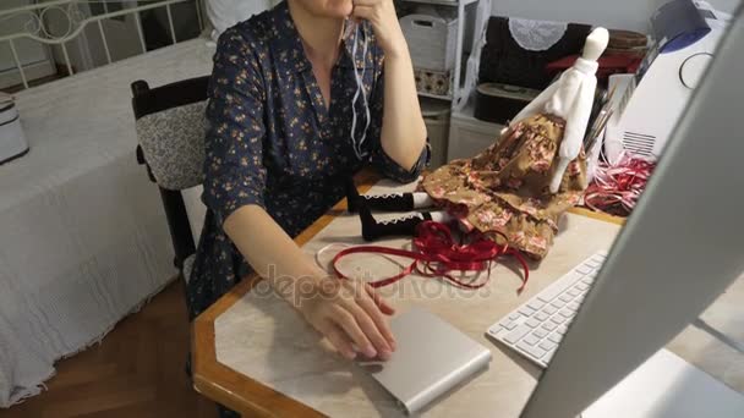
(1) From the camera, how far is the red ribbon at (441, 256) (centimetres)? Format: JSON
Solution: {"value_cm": 91.8}
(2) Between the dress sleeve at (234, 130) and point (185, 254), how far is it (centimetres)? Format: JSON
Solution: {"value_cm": 41.0}
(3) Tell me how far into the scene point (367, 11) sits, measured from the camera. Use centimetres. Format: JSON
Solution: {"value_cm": 106.2}
